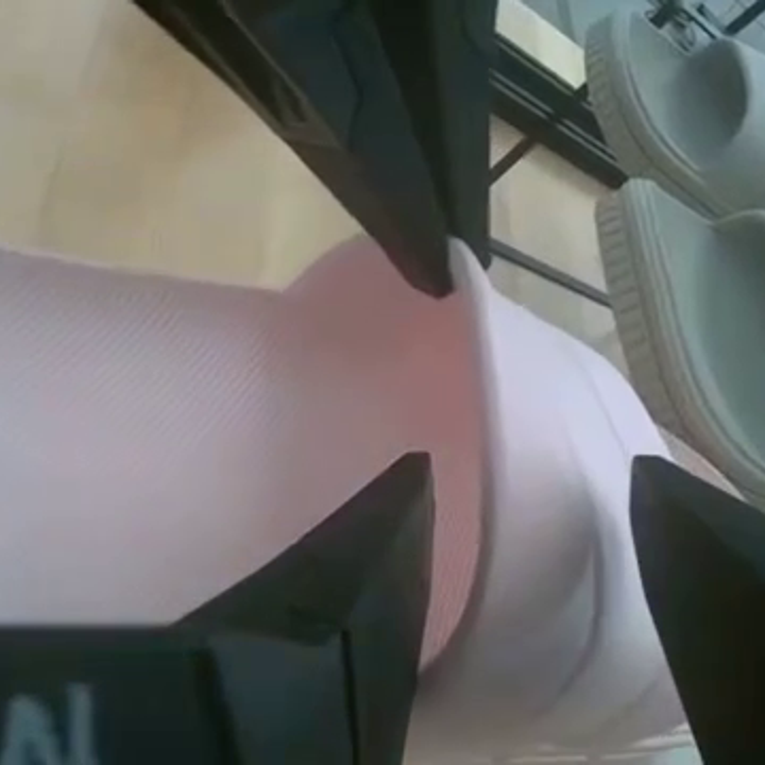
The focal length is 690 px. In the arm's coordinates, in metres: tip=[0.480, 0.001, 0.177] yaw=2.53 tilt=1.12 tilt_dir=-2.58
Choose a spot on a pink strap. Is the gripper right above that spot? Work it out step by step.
Pink strap: pixel (551, 511)
Going straight down, the gripper lands at: (520, 496)
Gap right in the picture ≈ 0.006 m
Gap up in the picture ≈ -0.002 m
Picture right, in the arm's axes = (cos(yaw), sin(yaw)) = (cos(2.53), sin(2.53)) = (-0.819, 0.574)
Picture up, in the arm's axes = (-sin(yaw), cos(yaw)) = (-0.574, -0.819)
Move = gap right · picture right + gap up · picture up = 0.006 · (-0.819, 0.574) + (-0.002) · (-0.574, -0.819) = (-0.004, 0.005) m
Target = tip + move = (0.480, 0.001) + (-0.004, 0.005) = (0.476, 0.006) m
Distance to move = √((-0.004)² + 0.005²) = 0.006 m
Lined up (within 0.02 m)? 0.006 < 0.02, so yes
